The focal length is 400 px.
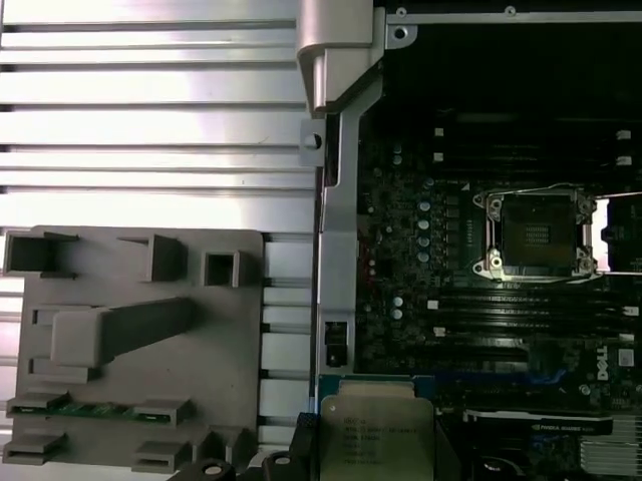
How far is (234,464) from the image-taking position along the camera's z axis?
0.985 feet

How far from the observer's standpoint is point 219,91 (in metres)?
0.363

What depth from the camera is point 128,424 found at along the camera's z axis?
0.339 meters

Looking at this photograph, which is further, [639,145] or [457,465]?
[639,145]

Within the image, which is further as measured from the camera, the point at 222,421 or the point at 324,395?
the point at 222,421

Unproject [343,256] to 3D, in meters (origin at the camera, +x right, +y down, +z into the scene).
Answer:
(0.010, 0.005, 0.176)

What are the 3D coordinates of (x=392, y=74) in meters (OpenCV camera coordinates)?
(0.045, -0.106, 0.247)

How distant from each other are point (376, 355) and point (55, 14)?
43.8cm

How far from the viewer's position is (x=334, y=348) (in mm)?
174

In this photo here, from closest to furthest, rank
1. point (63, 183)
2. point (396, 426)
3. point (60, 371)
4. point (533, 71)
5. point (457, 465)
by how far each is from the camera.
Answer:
point (457, 465) → point (396, 426) → point (533, 71) → point (60, 371) → point (63, 183)

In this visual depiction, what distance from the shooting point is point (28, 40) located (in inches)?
14.98

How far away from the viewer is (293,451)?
0.364ft

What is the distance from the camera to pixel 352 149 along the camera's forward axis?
19.6 cm

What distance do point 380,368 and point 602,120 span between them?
269 mm

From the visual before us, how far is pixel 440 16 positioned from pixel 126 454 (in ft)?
1.296

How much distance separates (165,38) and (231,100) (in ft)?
0.297

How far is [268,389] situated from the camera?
339 millimetres

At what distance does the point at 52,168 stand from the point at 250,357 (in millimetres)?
257

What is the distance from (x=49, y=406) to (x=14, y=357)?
7.0 cm

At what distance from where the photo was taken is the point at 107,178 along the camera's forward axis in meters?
0.364

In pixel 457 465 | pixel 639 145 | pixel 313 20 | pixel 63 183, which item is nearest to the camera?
pixel 457 465

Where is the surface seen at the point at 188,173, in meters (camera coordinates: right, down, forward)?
(-0.120, -0.065, 0.359)

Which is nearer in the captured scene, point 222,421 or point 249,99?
point 222,421
